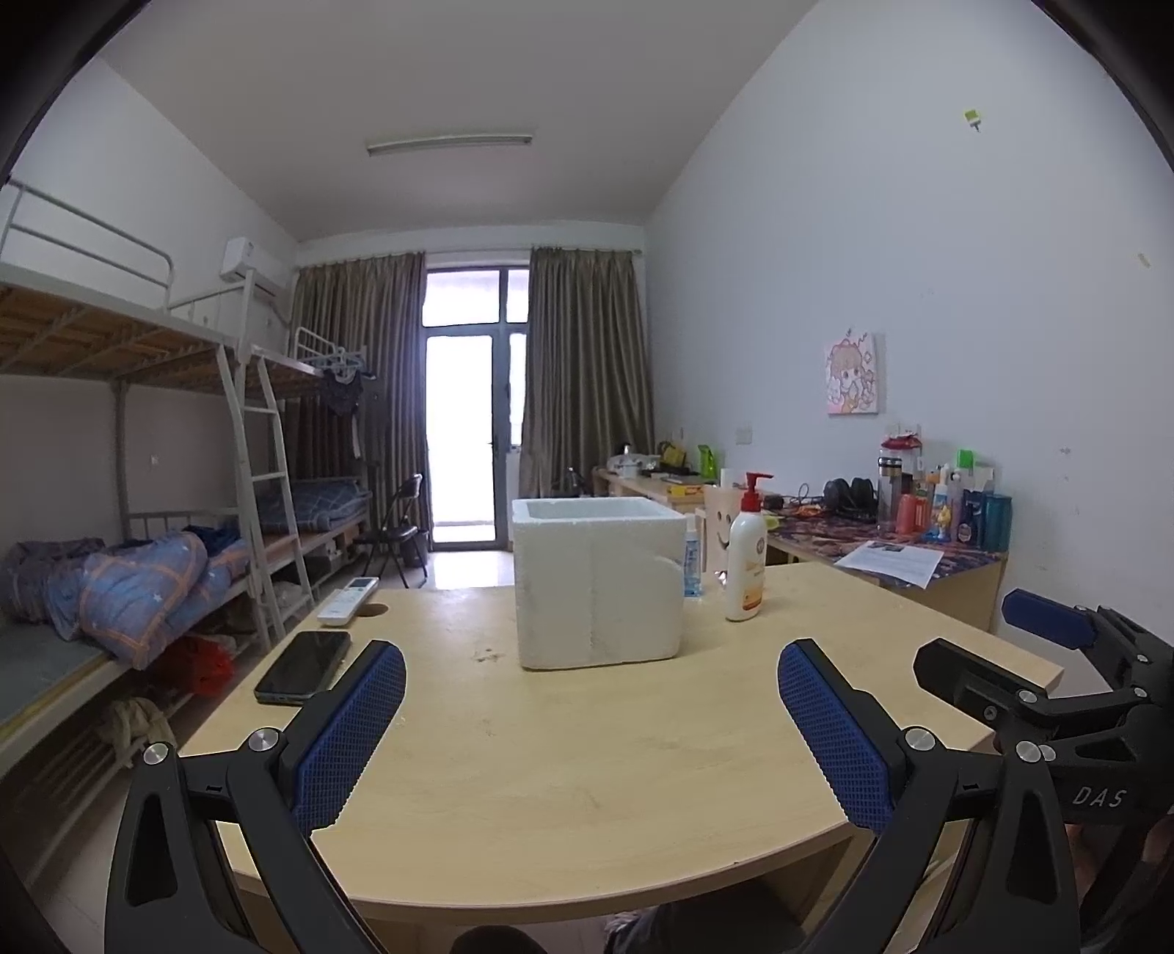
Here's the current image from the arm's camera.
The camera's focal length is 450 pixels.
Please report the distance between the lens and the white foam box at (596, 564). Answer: 0.449 m.
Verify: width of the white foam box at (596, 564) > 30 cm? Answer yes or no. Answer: No.
